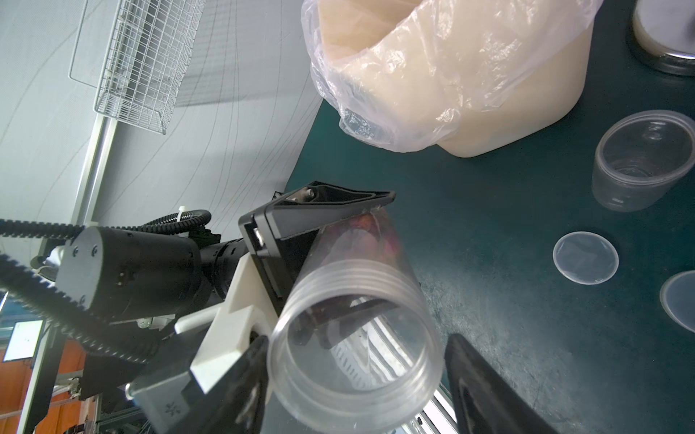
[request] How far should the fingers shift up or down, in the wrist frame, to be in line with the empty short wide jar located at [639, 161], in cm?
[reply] up 3.1 cm
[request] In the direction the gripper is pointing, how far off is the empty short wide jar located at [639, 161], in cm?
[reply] 14.0 cm
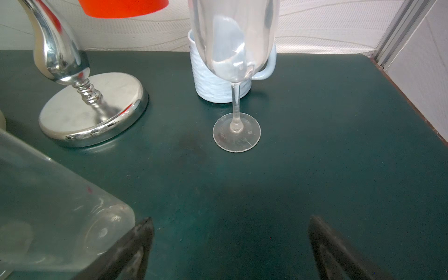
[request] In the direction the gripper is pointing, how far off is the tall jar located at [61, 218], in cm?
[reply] 5.1 cm
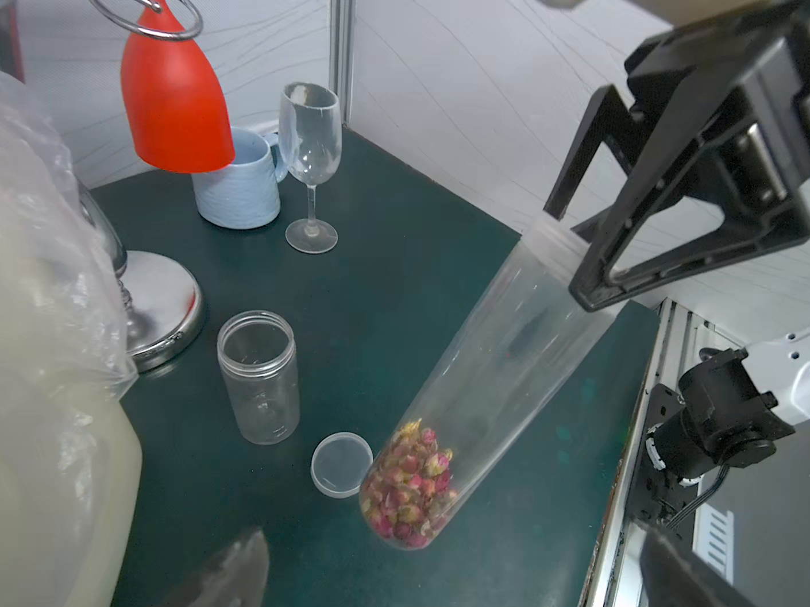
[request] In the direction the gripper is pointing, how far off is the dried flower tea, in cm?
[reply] 9.2 cm
